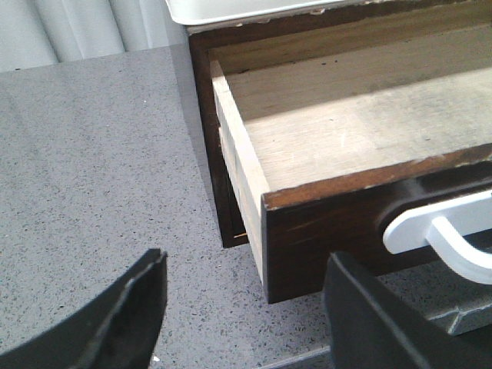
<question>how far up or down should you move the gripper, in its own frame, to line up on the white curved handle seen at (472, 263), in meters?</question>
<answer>0.020 meters down.</answer>
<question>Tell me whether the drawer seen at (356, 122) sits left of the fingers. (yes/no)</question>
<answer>No.</answer>
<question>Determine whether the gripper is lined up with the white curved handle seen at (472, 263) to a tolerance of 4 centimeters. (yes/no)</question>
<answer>No.</answer>
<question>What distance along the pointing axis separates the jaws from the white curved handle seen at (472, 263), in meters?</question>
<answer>0.036 meters.</answer>
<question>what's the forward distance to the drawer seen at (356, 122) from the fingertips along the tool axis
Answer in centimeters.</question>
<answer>19.8 centimeters.</answer>
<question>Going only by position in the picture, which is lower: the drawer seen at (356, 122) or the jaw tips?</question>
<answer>The jaw tips.</answer>
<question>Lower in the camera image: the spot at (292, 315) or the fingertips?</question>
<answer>The spot at (292, 315).</answer>
